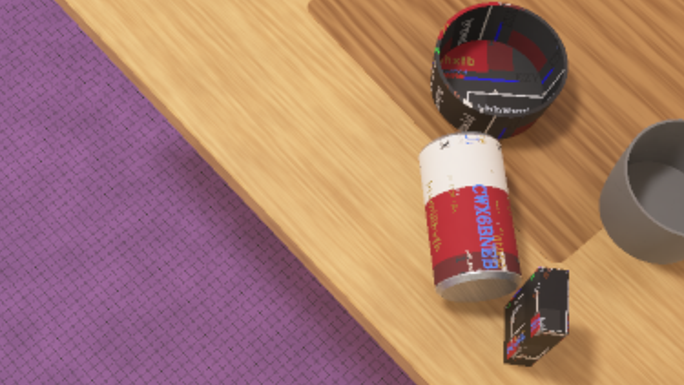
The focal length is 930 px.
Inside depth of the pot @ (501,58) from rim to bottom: 2 inches
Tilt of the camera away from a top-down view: 25 deg
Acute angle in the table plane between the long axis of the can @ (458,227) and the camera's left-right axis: 85 deg
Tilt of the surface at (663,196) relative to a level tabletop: 0 deg
